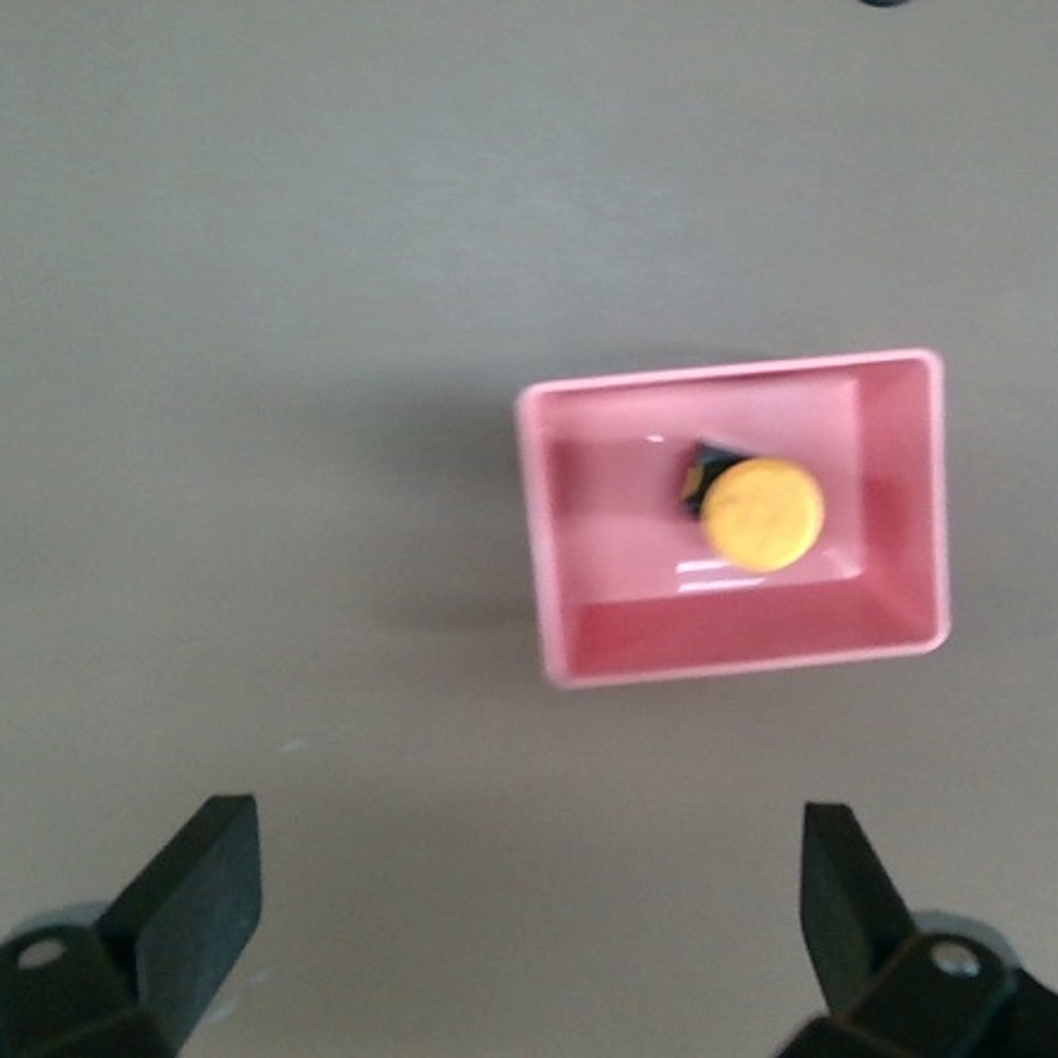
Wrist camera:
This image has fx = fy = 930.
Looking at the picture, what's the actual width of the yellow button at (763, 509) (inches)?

1.5in.

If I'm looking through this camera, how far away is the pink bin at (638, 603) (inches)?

15.5in.

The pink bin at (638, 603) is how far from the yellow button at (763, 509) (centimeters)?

10.0cm.

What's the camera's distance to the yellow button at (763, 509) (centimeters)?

31.1cm.

